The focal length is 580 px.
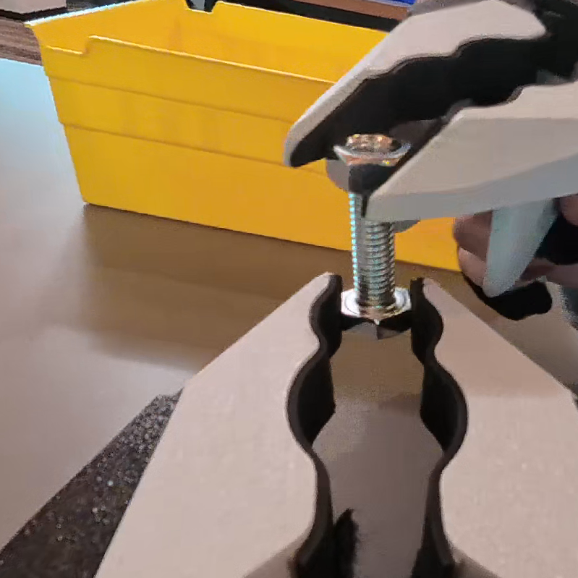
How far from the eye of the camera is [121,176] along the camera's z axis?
38.5 centimetres

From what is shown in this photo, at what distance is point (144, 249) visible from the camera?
361 millimetres

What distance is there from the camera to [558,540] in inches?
2.55

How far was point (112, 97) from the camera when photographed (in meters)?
0.35

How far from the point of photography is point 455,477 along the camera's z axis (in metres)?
0.07

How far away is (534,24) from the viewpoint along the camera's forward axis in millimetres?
163

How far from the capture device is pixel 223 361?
0.10 m
